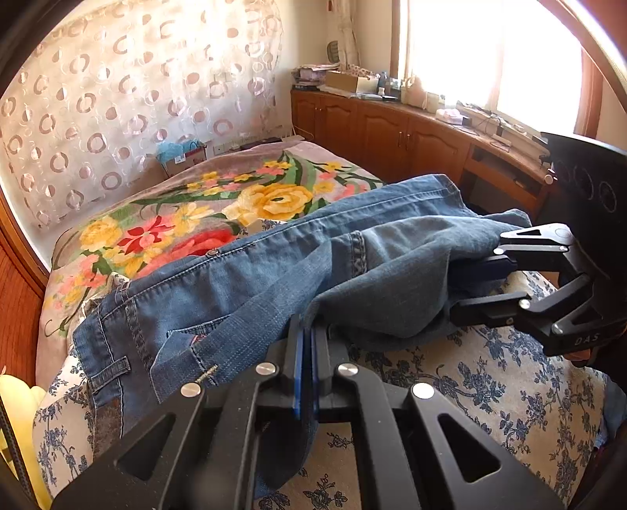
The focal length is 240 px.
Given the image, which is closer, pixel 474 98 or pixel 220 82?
pixel 474 98

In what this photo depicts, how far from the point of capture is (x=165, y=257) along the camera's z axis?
0.625 metres

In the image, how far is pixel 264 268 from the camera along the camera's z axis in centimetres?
20.4

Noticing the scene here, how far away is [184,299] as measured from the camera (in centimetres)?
17.4

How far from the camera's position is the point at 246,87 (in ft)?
4.553

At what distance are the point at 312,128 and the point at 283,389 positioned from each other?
1.987m

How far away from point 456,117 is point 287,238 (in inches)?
52.06

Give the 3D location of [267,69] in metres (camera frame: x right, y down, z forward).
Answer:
(-0.303, -1.461, 1.373)

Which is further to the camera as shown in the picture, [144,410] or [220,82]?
[220,82]

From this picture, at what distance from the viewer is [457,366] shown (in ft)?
0.551

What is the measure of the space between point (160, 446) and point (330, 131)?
186.4 cm

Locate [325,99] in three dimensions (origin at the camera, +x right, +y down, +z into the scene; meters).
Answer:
(0.128, -1.183, 1.448)

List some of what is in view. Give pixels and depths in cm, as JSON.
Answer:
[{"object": "bright floral blanket", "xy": [176, 227], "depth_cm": 72.3}, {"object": "blue-flowered sheet", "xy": [470, 392], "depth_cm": 14.9}]

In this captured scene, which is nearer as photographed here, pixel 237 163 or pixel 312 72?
pixel 237 163

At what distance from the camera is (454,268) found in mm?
150

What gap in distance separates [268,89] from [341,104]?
0.607 meters

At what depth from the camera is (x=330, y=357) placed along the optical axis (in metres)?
0.086

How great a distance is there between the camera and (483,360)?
167 millimetres
